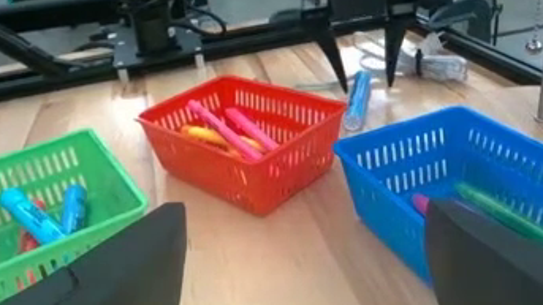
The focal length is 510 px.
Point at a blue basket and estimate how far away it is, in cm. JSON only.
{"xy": [448, 147], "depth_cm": 38.7}
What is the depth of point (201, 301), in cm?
31.9
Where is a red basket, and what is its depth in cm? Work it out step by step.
Location: (293, 116)
Opposite edges: (138, 119), (330, 165)
Size in pixels = √((330 - 138)² + (165 - 119)²) = 197 px
Physical size ≈ 16.6 cm
Depth = focal length × physical size / size in pixels = 510 × 16.6 / 197 = 43.0 cm
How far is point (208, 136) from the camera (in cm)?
46.5
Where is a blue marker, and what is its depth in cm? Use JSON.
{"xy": [34, 218], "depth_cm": 35.7}
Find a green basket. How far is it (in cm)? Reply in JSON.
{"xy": [72, 160], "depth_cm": 42.9}
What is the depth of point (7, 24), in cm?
101.2
